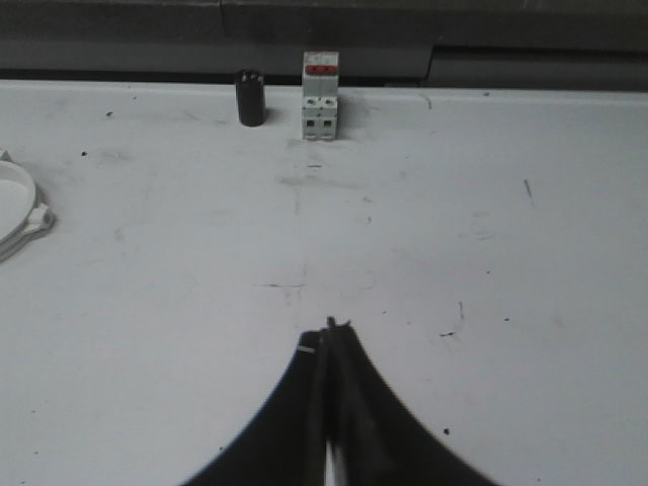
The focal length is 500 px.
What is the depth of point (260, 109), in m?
0.53
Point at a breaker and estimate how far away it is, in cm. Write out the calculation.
Location: (320, 75)
Edge pixels: (319, 139), (321, 52)
Span in pixels = √((321 − 319)² + (139 − 52)²) = 87 px
Real span ≈ 8.5 cm
Distance from the camera = focal length × real span / span in pixels = 500 × 8.5 / 87 = 48.9 cm
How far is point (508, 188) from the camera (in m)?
0.49
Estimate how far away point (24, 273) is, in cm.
41.3
